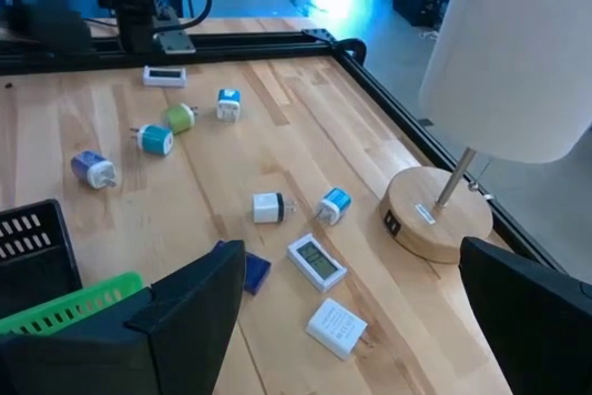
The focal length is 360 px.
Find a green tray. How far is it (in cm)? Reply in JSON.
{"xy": [47, 317], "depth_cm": 27.3}
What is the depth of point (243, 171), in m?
0.48
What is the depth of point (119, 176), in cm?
43.5
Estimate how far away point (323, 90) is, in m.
0.66
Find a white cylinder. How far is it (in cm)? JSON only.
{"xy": [534, 59], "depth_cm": 25.7}
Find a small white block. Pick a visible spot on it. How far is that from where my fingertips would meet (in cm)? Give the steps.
Where the fingertips would meet: pixel (362, 259), depth ≈ 10.9 cm
Small white block: pixel (335, 326), depth ≈ 33.6 cm
Ahead = object depth − fingertip depth = 33.6 − 10.9 = 22.7 cm
Right of the fingertips ≈ -0.3 cm
Down from the fingertips ≈ 10.1 cm
Distance = √(ahead² + right² + down²) = √(22.7² + (-0.3)² + 10.1²) = 24.8 cm
